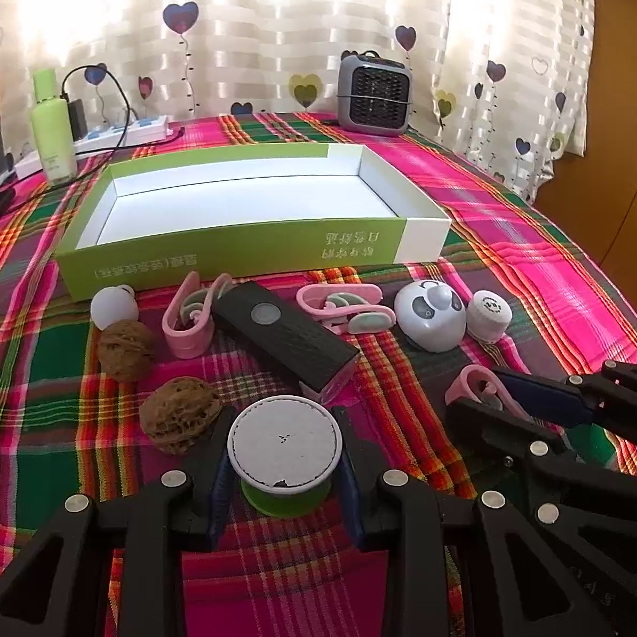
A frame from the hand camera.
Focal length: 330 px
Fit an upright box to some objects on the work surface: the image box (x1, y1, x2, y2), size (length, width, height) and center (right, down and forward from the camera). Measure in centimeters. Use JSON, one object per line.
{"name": "brown walnut", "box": [98, 320, 155, 383], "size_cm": [2.5, 2.3, 2.1], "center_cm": [-8.3, 1.6, 12.6]}

